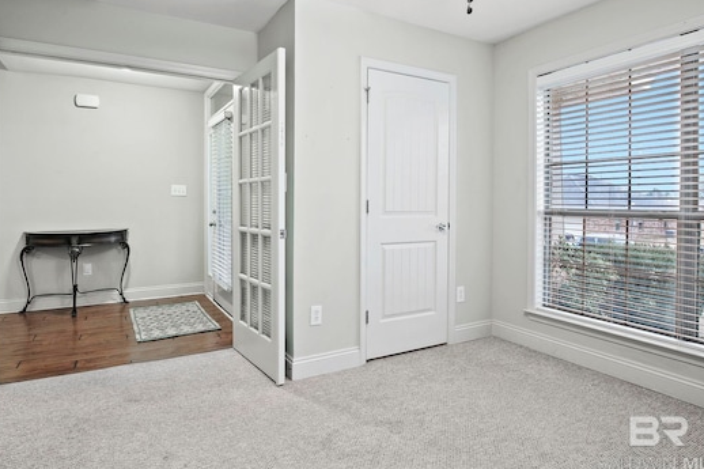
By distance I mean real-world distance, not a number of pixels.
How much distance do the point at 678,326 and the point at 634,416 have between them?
635 millimetres

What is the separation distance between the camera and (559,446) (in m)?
2.05

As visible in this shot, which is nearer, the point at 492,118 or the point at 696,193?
the point at 696,193

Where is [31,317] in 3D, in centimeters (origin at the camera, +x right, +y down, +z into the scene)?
(-310, 80, 404)

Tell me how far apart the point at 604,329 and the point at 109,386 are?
3.14 m

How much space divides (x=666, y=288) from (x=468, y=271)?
4.26ft

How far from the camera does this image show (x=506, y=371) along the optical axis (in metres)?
2.95

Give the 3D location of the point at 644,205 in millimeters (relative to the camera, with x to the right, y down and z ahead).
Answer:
(1782, -180, 2717)

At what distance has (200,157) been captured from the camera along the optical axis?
5057mm

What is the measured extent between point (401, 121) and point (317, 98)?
2.26 feet

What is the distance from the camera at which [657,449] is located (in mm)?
2060

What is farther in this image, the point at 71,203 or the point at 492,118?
the point at 71,203

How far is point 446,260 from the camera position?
11.3ft

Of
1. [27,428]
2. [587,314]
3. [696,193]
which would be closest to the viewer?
[27,428]

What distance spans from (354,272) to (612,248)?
5.60ft

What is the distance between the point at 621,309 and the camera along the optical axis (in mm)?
2891

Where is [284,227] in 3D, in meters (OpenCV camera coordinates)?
(-0.42, -0.04, 2.64)

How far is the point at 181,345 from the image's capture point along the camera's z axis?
3354 mm

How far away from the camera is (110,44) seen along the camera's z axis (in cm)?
270

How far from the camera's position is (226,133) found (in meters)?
4.26

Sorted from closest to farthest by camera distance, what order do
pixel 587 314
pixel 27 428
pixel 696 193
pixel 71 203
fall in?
pixel 27 428 < pixel 696 193 < pixel 587 314 < pixel 71 203

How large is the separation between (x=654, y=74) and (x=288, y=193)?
233 cm

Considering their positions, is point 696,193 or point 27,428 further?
point 696,193
